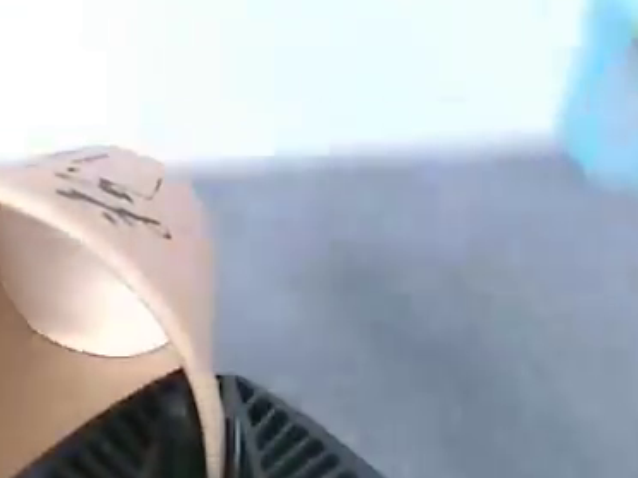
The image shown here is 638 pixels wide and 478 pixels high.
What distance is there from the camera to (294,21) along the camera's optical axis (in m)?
0.433

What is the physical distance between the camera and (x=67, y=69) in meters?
0.431

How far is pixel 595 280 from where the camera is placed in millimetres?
493

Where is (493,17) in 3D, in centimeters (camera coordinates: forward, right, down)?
(44.9, 9.7, -12.4)

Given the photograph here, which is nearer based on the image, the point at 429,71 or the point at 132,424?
the point at 132,424

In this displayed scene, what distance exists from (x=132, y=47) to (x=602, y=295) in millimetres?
316

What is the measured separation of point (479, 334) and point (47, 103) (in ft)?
0.945

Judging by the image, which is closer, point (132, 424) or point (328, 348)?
point (132, 424)

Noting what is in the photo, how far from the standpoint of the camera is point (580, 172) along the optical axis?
54.3 centimetres

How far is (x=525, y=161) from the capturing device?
54.8cm

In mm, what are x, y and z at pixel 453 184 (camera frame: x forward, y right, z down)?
(532, 91, -37)

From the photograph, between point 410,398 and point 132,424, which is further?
point 410,398

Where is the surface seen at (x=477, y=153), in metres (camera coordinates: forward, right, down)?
(0.543, 0.108, -0.059)

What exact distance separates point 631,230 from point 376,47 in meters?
0.209

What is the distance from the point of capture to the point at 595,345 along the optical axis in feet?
1.523

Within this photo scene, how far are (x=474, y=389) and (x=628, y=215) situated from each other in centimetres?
17.5

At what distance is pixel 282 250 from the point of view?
0.490 metres

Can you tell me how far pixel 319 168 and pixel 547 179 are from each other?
0.154m

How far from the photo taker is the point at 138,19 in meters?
0.416

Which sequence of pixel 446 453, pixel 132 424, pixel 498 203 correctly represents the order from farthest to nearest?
1. pixel 498 203
2. pixel 446 453
3. pixel 132 424

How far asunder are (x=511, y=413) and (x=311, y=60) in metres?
0.230

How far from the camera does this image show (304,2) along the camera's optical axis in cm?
42.4

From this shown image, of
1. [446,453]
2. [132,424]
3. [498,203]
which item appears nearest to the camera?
[132,424]
